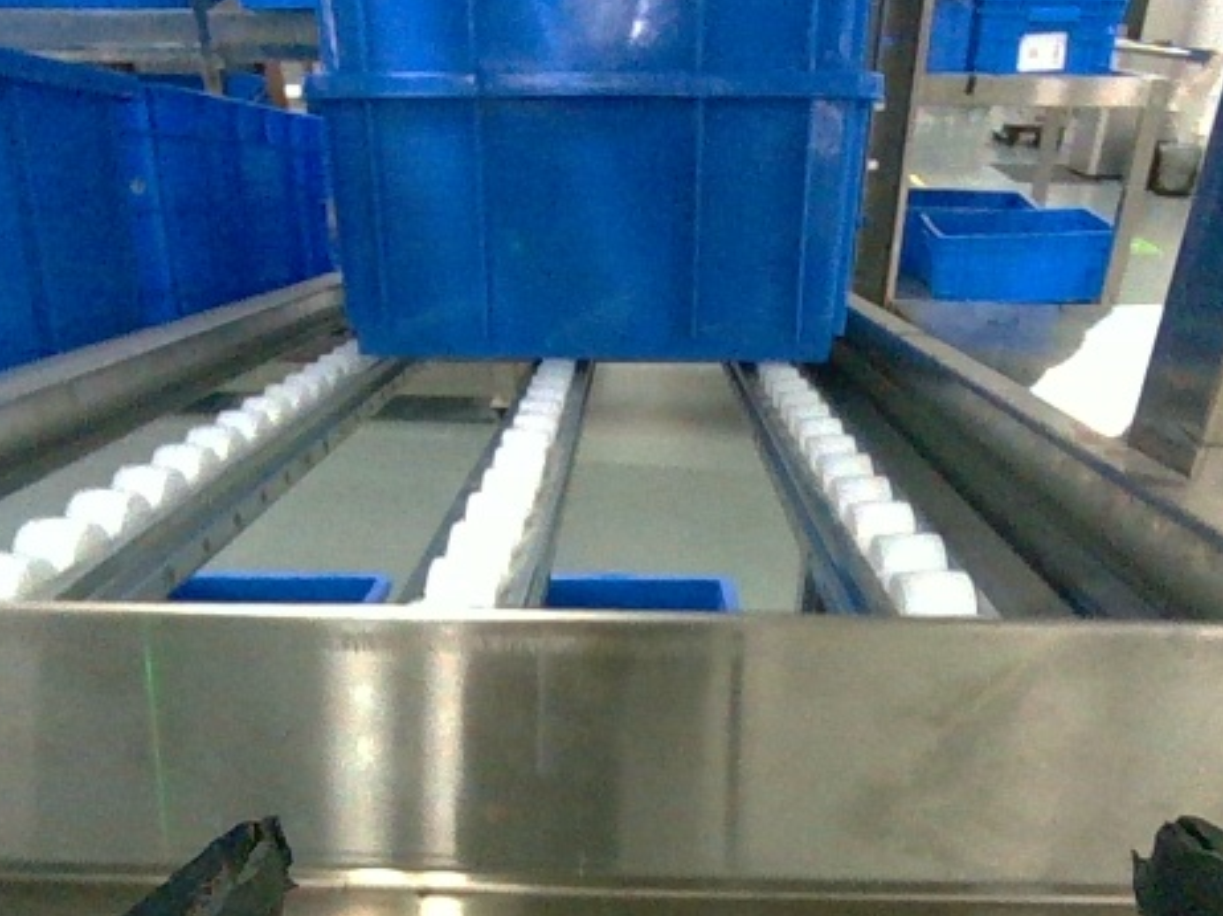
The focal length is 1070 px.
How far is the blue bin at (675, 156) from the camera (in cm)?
64.3
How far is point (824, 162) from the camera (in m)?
0.63
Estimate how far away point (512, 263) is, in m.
0.67
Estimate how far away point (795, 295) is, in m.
0.66
